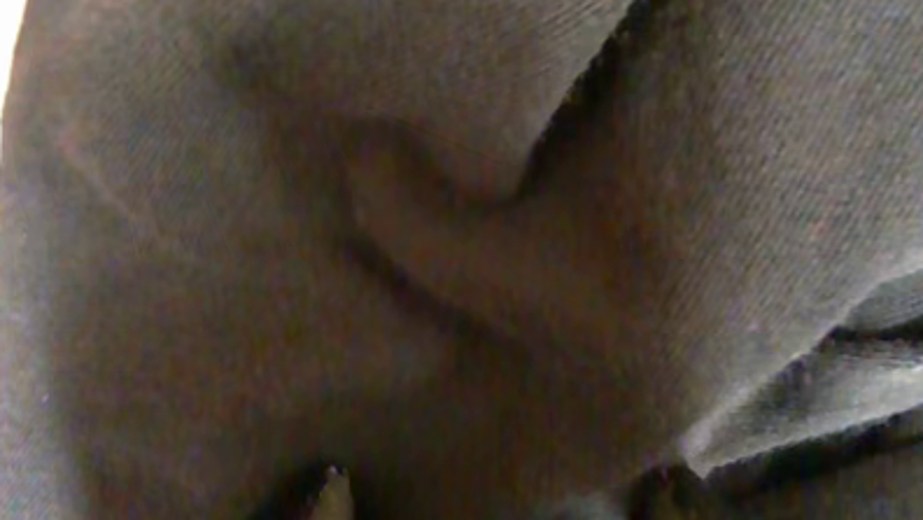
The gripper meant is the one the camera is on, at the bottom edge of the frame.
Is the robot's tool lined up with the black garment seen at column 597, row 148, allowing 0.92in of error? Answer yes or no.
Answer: No
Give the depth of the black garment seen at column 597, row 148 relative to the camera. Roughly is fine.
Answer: The depth is 3in.
